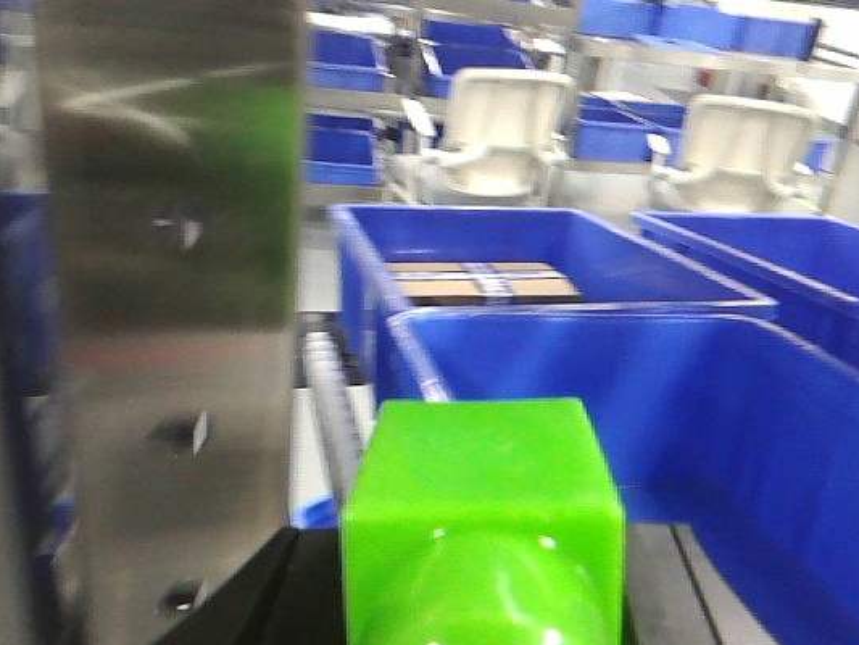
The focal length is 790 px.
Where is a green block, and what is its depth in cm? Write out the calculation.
Pixel: (484, 511)
Edge pixels: (347, 586), (621, 586)
Apparent size = 621 - 347 = 274 px
True size ~ 3.0 cm
Depth = focal length * true size / apparent size = 790 * 3.0 / 274 = 8.6 cm
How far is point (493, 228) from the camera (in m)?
0.984
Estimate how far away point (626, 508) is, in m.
0.669
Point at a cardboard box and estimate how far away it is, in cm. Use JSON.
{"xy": [434, 282], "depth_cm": 88.9}
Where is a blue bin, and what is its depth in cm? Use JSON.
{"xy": [838, 305], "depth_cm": 74.3}
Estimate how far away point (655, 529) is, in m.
0.107
